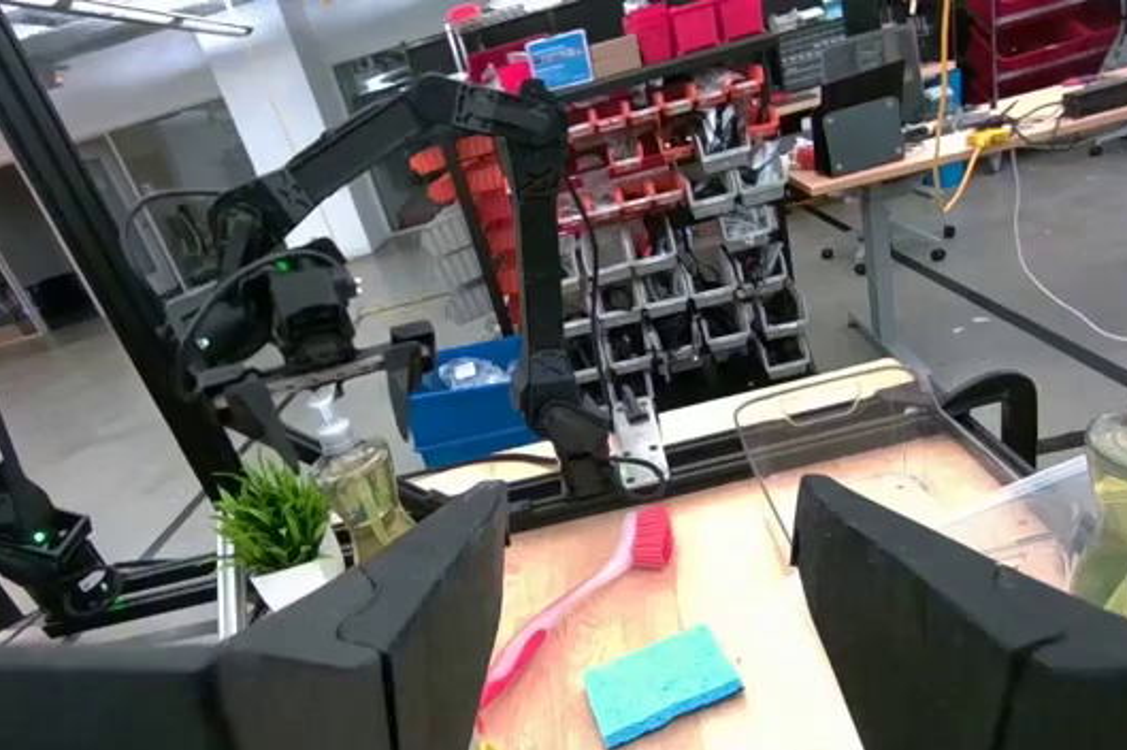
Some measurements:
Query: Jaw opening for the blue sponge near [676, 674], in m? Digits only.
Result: 0.055
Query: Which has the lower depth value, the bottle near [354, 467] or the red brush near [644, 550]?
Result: bottle
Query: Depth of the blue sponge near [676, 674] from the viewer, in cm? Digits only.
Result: 49.2
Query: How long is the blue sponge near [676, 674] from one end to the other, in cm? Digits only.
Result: 10.2
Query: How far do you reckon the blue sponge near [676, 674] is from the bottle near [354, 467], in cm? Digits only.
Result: 28.6
